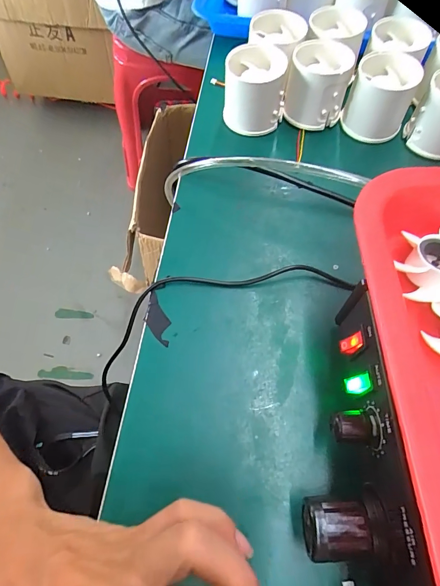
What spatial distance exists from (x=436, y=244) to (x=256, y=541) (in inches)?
7.30

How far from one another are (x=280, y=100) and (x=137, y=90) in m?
0.783

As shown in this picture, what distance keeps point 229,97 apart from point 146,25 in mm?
613

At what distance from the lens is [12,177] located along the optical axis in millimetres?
1430

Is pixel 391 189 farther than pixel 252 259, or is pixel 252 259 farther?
pixel 252 259

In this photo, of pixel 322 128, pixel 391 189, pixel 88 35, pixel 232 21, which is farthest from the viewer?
pixel 88 35

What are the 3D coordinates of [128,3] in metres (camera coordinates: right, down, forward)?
(-0.194, -0.614, 0.767)

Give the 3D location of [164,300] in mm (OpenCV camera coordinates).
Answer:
(-40, 5, 264)

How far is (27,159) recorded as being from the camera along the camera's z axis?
1441 mm

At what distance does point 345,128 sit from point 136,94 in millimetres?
827

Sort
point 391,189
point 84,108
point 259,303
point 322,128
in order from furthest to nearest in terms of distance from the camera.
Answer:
point 84,108
point 322,128
point 259,303
point 391,189

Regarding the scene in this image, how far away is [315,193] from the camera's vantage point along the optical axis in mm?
297

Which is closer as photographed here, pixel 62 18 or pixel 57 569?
pixel 57 569

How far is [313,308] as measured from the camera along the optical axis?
0.261 meters

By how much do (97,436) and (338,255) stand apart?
0.290 m

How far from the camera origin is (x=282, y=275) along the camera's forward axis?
0.273 metres

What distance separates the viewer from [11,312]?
1.050 metres

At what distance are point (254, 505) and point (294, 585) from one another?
0.133 feet

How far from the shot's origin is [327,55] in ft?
1.049

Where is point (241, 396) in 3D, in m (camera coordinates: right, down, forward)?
(0.013, 0.066, 0.232)

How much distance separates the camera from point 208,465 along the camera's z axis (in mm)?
218

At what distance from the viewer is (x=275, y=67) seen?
317 millimetres

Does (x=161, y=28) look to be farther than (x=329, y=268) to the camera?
Yes
